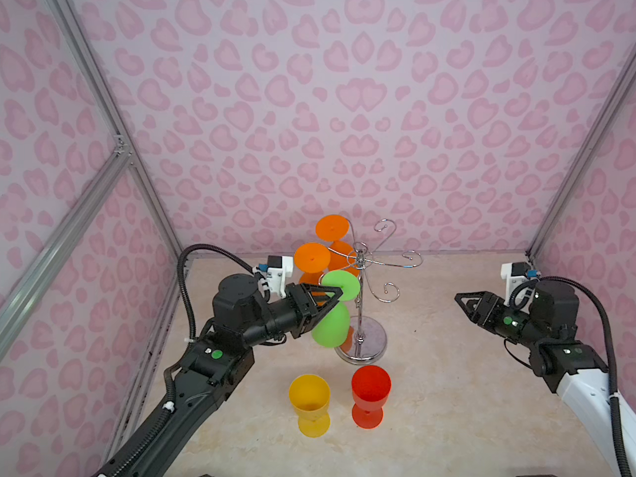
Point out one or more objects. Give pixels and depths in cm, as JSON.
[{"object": "yellow plastic wine glass", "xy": [310, 396], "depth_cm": 79.6}, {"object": "red plastic wine glass", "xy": [370, 386], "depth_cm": 76.4}, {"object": "diagonal aluminium frame bar", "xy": [48, 265], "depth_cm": 67.2}, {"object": "chrome wine glass rack", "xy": [362, 345], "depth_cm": 101.4}]
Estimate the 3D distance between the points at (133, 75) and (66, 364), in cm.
65.0
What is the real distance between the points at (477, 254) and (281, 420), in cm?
82.0
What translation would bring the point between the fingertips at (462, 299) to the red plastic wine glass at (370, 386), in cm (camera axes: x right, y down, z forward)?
-19.9, 17.9, -2.8
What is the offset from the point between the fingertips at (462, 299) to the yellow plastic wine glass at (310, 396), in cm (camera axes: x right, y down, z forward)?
-32.7, 21.0, 0.4
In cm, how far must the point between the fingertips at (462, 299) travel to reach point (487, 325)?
10.9
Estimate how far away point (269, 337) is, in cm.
61.5
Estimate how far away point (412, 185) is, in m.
1.067
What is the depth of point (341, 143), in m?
0.976
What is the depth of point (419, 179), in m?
1.064
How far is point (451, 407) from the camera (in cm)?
90.2
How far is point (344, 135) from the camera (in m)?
0.961
